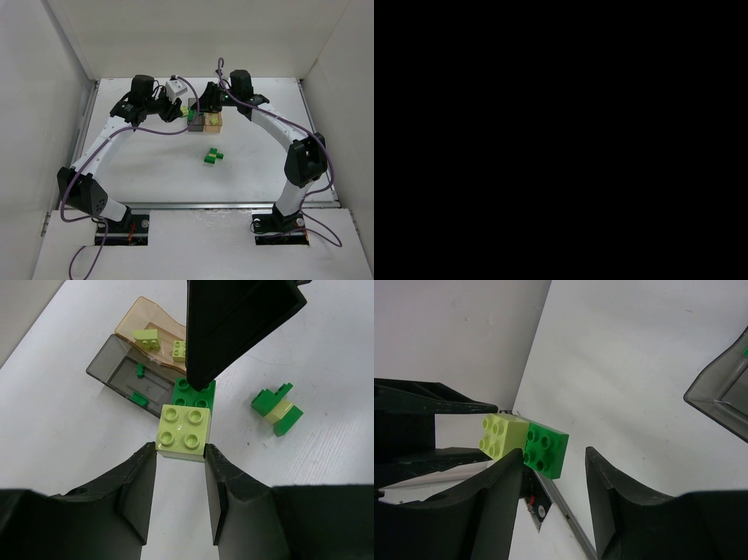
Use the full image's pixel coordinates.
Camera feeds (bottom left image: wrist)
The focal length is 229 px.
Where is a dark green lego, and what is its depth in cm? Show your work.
Location: (195, 392)
Endpoints: (173, 393), (214, 398)
Size in pixels = √((214 − 173)² + (398 − 393)²) = 41 px
True size ≈ 2.9 cm
Depth = focal length × true size / size in pixels = 229 × 2.9 / 41 = 16.2 cm
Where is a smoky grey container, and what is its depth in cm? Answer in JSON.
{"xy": [126, 376], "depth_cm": 42.7}
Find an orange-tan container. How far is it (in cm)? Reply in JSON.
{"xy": [152, 324], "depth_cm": 44.4}
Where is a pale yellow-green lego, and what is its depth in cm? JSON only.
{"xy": [184, 427], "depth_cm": 14.3}
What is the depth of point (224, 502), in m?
0.071
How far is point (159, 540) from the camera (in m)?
0.373
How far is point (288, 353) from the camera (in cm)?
41.5
